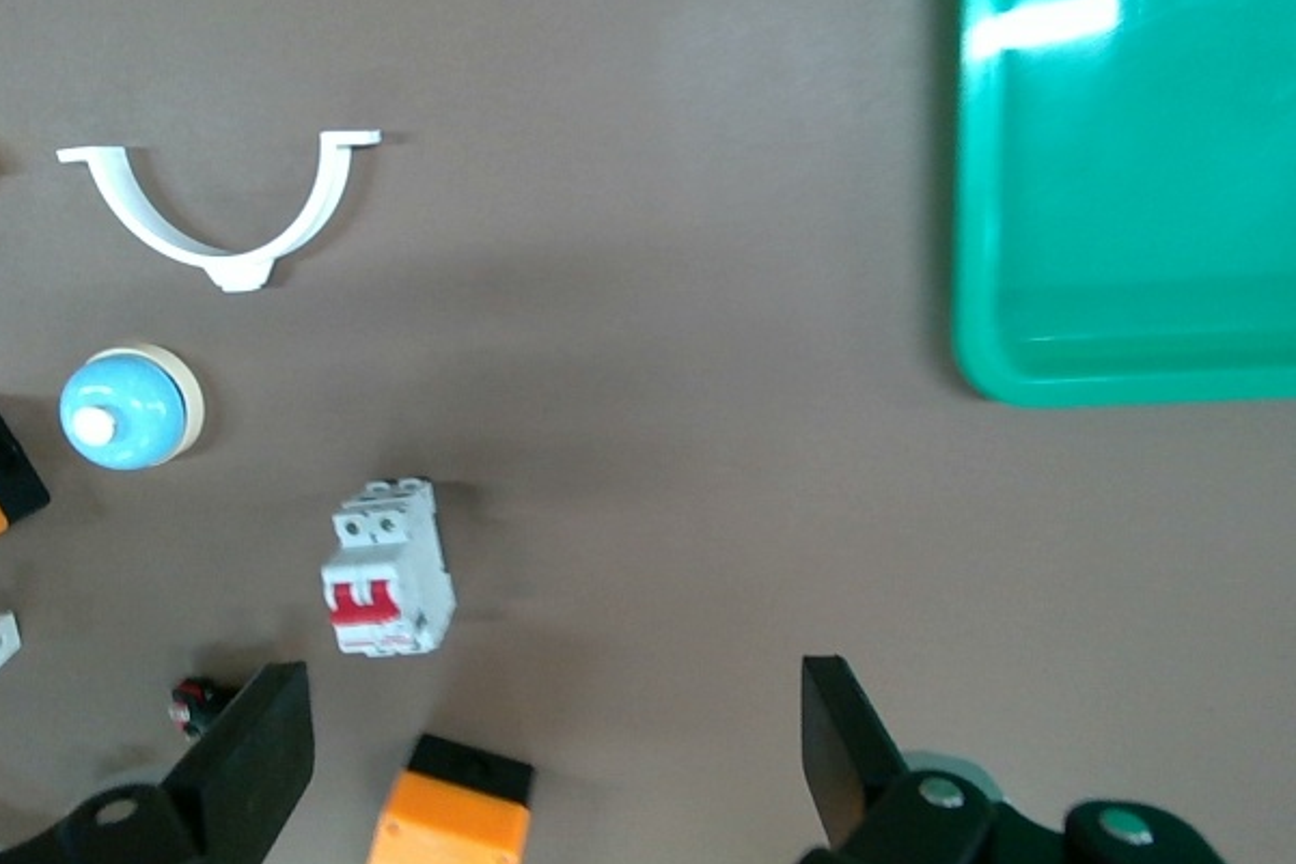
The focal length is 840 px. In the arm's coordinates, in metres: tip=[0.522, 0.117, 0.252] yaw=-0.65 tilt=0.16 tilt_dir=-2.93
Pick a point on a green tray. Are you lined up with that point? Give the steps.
Green tray: pixel (1126, 173)
Spot straight below the gripper: (638, 368)
Offset right in the picture ~ 0.220 m
Offset up in the picture ~ 0.093 m
Picture right, in the arm's axes = (cos(yaw), sin(yaw)) = (cos(-0.65), sin(-0.65)) = (0.796, -0.605)
Picture up, in the arm's axes = (-sin(yaw), cos(yaw)) = (0.605, 0.796)
Move = offset right * picture right + offset up * picture up = 0.220 * (0.796, -0.605) + 0.093 * (0.605, 0.796) = (0.231, -0.059) m
New position = tip + move = (0.522, 0.117) + (0.231, -0.059) = (0.753, 0.058) m
Length of the move = sqrt(0.231**2 + (-0.059)**2) = 0.238 m
Lined up (within 0.02 m)? 0.238 >= 0.02, so no
